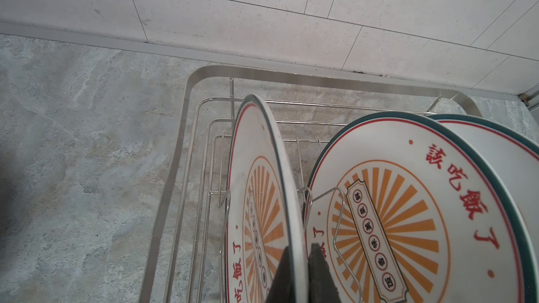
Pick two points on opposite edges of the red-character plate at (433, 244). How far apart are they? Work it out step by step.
True size ≈ 16.8 cm
Opposite edges: (309, 213), (518, 213)
Apparent size = 518 - 309 = 209 px
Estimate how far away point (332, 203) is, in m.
0.224
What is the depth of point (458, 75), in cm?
46.1
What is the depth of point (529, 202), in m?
0.141
